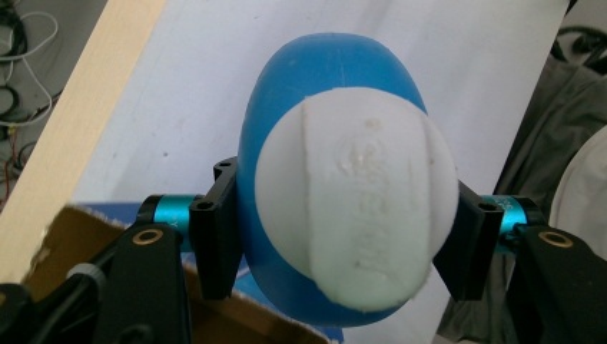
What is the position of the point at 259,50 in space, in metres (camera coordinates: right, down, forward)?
(-0.059, -0.164, 0.419)

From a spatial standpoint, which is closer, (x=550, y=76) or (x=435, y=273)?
(x=435, y=273)

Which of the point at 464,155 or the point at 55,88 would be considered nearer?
the point at 464,155

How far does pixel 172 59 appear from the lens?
0.42 metres

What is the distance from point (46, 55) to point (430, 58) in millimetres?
1368

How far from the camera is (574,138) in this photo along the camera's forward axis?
16.09 inches

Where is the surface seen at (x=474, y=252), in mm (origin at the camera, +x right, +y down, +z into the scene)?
(43, 20, 78)

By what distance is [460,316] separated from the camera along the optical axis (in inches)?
18.01

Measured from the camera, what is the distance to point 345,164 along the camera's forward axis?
58 millimetres

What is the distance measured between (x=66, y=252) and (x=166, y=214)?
0.26m

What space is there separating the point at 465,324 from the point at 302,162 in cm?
51.8

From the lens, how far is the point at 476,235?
0.251 ft

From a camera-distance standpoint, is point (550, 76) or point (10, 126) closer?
point (550, 76)

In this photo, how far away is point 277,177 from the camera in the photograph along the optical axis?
66 mm

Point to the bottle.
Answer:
(315,86)

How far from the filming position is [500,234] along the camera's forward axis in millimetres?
77

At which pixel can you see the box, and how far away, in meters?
(70,237), 0.263 meters

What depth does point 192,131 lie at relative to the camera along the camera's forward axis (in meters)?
0.41

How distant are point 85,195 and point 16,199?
4.29 inches
